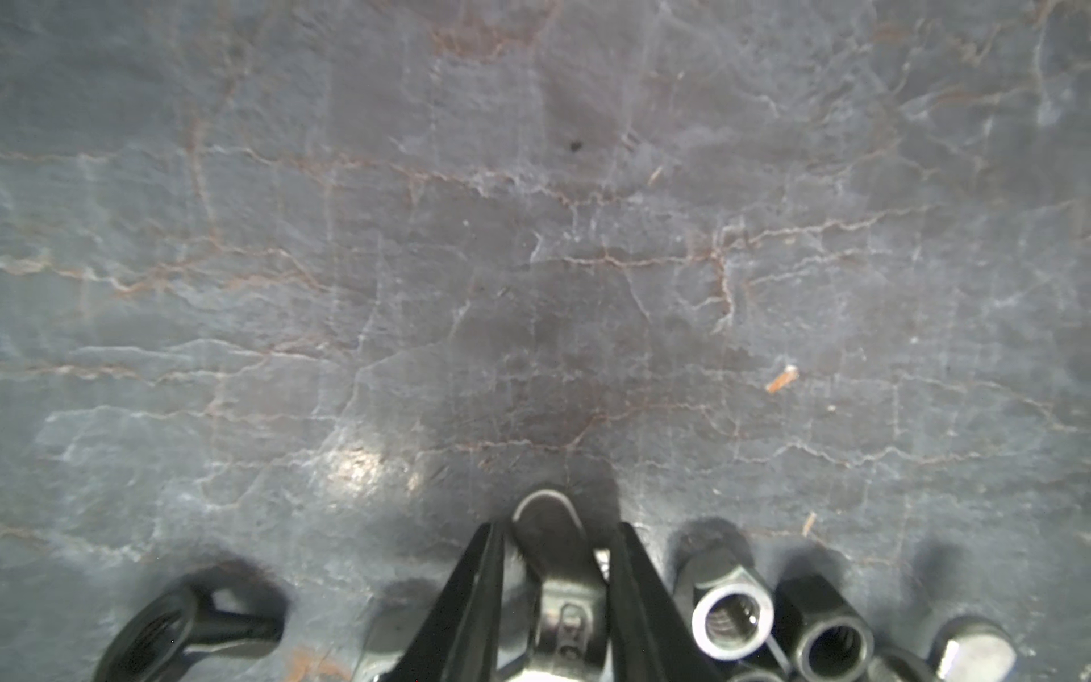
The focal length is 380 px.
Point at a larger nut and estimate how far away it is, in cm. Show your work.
Position in the image: (824, 635)
Opposite edges: (787, 653), (851, 607)
Span in the image = sqrt((851 - 787)^2 + (653 - 607)^2) = 79 px
Physical span: about 1.9 cm
Depth = focal length * physical span / span in the image = 380 * 1.9 / 79 = 9.1 cm
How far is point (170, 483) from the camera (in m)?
0.09
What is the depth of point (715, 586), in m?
0.09
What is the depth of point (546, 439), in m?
0.09
